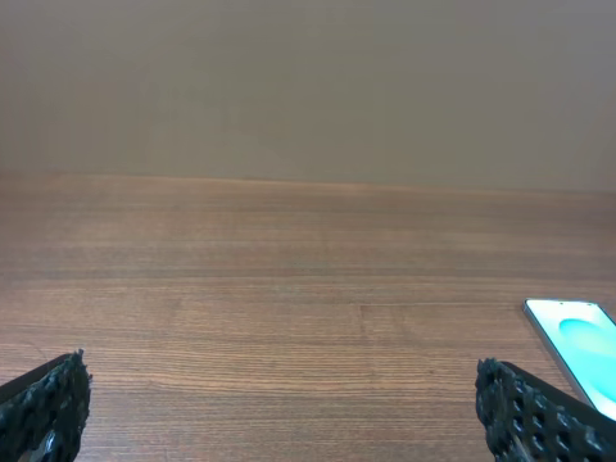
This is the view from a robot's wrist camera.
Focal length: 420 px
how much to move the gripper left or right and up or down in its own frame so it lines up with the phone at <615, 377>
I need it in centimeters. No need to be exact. Right: 25cm and down: 16cm.
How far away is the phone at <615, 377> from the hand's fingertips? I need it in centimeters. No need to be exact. 34cm.
